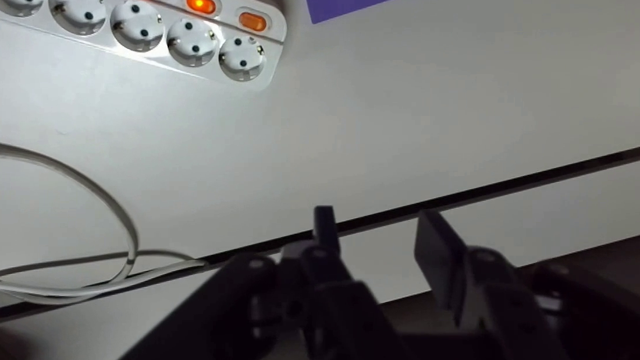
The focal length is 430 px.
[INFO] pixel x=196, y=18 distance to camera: 13 inches.
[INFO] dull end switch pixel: x=251, y=21
